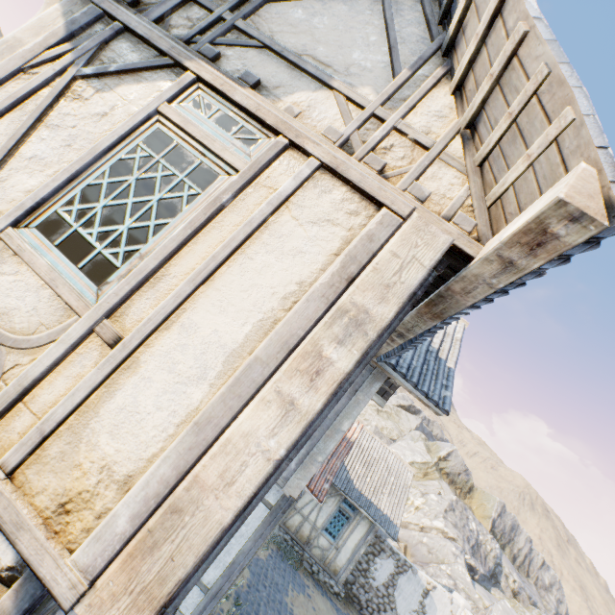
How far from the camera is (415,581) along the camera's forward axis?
14.6 meters

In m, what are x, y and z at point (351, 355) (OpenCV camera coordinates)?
(0.27, 0.30, 1.91)

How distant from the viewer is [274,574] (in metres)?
11.3

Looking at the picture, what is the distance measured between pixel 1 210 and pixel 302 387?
2464mm

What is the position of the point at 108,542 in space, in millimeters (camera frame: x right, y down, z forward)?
(-1034, 1218, 1595)

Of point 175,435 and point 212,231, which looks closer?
point 175,435

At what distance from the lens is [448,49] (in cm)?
271

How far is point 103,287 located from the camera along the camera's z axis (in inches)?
79.7

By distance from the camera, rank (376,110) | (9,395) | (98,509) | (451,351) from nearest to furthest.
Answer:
1. (98,509)
2. (9,395)
3. (376,110)
4. (451,351)

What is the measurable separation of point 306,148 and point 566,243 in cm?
173

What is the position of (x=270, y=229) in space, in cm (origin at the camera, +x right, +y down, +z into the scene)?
(-26, -55, 215)

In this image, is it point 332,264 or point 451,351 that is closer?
point 332,264

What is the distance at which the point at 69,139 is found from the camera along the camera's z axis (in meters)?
2.36

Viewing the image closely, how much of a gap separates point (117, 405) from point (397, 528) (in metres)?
16.5

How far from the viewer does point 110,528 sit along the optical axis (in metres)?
1.61

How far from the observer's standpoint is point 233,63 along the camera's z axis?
2740mm

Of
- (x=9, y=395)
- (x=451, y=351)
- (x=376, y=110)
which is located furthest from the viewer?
(x=451, y=351)

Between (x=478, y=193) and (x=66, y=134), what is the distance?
10.4 ft

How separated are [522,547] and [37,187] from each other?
46389mm

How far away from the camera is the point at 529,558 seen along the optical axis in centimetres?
3228

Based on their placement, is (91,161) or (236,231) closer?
(236,231)

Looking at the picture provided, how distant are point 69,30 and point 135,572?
406cm

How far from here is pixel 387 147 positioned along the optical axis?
2.49 m
